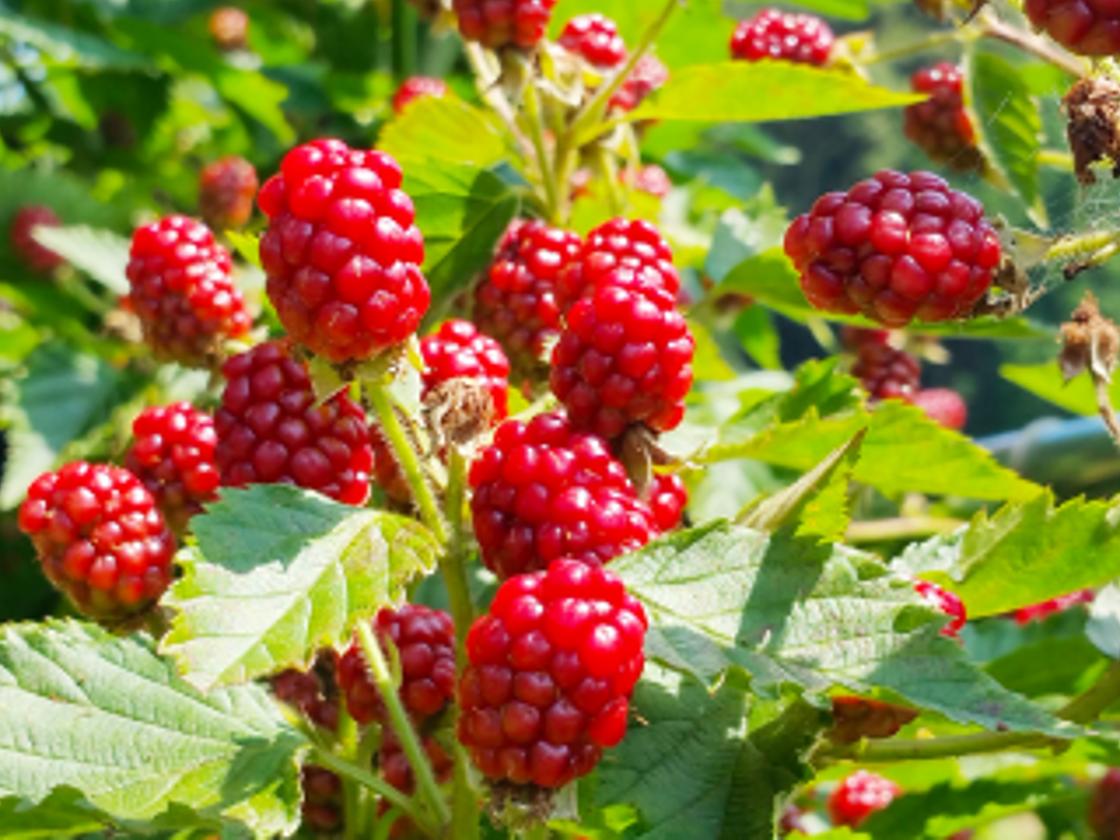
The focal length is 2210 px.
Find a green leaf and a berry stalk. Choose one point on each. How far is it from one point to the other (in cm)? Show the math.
Green leaf: pixel (810, 624), depth ≈ 19.1 cm
Berry stalk: pixel (400, 722), depth ≈ 20.6 cm
Difference across the image ≈ 3.8 cm
Depth difference = 20.6 − 19.1 = 1.5 cm
Straight-line distance = √(difference across the image² + depth difference²) = √(3.8² + 1.5²) = 4.1 cm
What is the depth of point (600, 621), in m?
0.18
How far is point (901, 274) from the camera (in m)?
0.20
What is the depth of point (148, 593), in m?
0.23
